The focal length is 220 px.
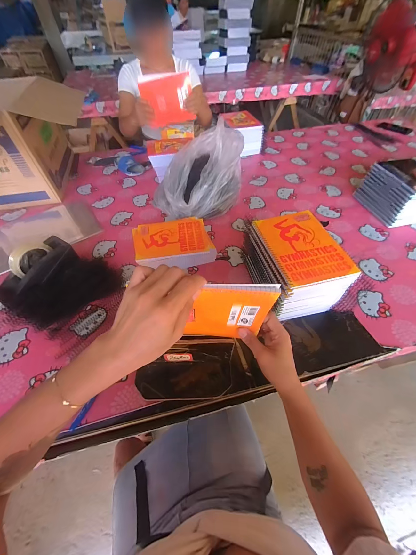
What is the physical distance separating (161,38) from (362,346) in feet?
4.93

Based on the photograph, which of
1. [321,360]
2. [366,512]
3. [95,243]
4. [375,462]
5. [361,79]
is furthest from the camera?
[361,79]

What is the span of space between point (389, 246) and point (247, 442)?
28.13 inches

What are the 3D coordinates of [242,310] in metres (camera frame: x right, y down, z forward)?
(0.051, 0.049, 0.328)

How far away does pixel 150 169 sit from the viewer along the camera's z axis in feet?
3.29

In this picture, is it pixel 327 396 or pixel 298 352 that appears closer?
pixel 298 352

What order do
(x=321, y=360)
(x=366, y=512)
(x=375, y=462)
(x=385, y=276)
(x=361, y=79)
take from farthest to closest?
(x=361, y=79) → (x=375, y=462) → (x=385, y=276) → (x=321, y=360) → (x=366, y=512)

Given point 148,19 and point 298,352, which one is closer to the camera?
point 298,352

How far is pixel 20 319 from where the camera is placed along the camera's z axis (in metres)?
0.52

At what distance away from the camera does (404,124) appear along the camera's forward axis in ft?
4.29

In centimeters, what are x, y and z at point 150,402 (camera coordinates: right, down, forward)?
(-11.5, 25.1, 44.0)

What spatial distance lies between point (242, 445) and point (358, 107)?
8.638 feet

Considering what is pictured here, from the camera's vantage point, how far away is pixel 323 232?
1.640 feet

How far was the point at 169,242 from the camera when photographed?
0.62 meters

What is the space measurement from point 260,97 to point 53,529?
10.634 ft

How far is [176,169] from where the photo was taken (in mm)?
746

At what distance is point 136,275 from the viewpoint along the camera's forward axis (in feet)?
0.86

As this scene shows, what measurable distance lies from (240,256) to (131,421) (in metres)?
0.49

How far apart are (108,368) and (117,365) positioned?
0.01 meters

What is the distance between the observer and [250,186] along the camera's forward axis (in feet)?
3.07

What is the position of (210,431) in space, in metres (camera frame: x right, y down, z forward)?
(0.005, 0.401, 0.570)

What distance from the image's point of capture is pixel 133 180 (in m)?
0.97
